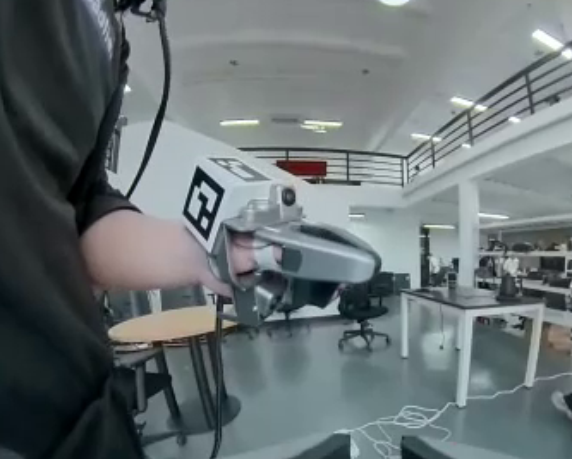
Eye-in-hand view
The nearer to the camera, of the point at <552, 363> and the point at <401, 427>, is the point at <401, 427>.
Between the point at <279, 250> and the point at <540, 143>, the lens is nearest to the point at <279, 250>.
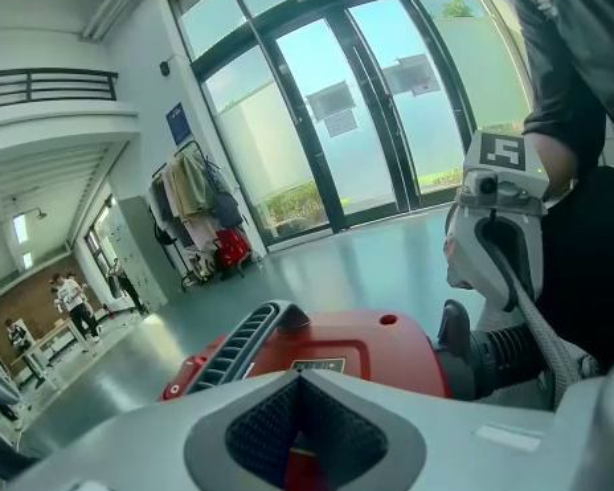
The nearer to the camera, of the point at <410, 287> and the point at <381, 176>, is the point at <410, 287>.
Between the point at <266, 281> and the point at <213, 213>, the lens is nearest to the point at <266, 281>.
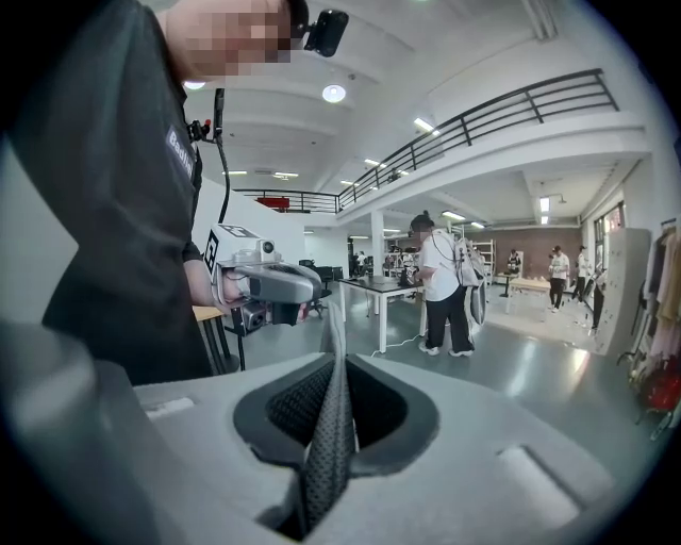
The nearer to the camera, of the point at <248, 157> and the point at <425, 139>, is the point at <425, 139>.
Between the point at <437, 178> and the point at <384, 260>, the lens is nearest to the point at <437, 178>.
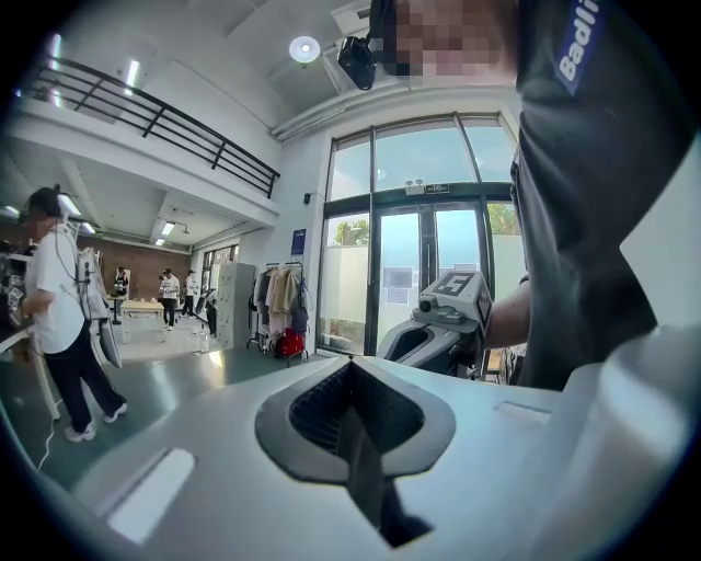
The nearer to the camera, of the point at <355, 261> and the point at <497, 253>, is the point at <497, 253>.
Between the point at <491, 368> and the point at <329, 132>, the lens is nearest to the point at <491, 368>.
